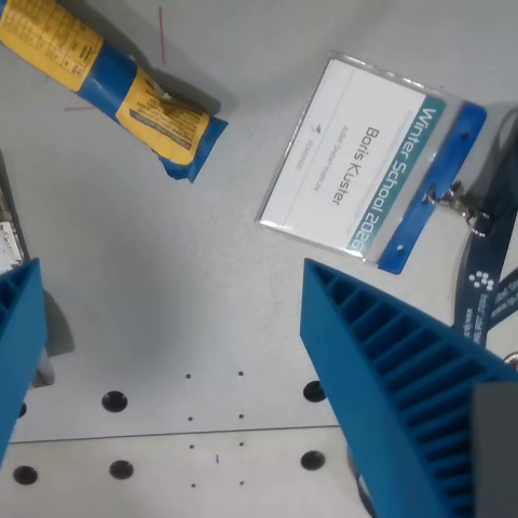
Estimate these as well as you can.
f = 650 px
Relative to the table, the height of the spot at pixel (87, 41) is 1.1 in.
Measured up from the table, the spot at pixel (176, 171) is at 1.0 in.
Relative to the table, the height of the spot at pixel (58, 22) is 1.2 in.
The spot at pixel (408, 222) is 0.0 in above the table.
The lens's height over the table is 14.8 in.
